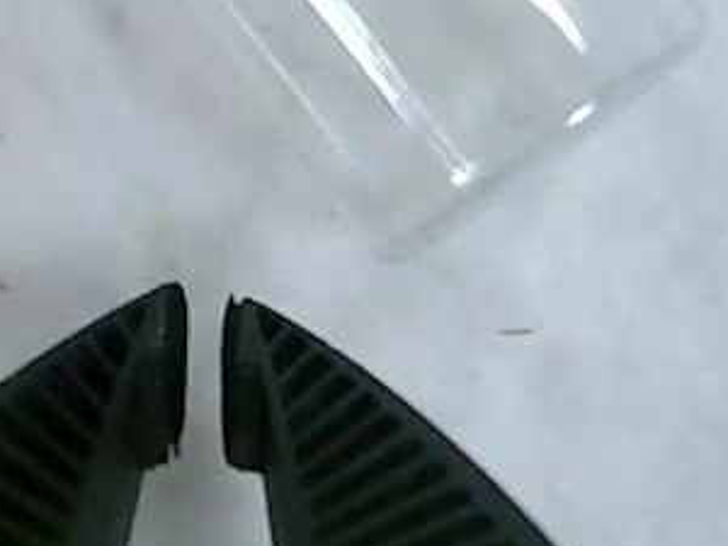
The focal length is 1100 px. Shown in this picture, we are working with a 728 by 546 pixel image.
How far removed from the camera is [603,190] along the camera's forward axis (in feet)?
0.538

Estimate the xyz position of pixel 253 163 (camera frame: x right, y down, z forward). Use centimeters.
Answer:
(-1.6, -1.6, 16.0)

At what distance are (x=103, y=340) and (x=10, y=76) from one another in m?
0.053

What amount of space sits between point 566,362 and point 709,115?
1.60 inches

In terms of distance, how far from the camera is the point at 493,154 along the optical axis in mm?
161

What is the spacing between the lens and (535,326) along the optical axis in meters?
0.164

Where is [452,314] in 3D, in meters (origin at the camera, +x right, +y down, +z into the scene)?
(0.013, 0.006, 0.164)

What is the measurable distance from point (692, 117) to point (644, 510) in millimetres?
57

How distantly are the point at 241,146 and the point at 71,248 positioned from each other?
2.9 centimetres

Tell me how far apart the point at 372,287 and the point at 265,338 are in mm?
34

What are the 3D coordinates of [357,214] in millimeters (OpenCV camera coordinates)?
(-1, -8, 161)

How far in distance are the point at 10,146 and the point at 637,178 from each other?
0.091 metres

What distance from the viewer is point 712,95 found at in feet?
0.538

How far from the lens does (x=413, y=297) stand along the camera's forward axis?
0.535 feet

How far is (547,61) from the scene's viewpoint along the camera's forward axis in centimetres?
16.1

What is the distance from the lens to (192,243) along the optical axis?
0.523ft

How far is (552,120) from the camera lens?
16.2 cm

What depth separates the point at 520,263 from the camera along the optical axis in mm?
164
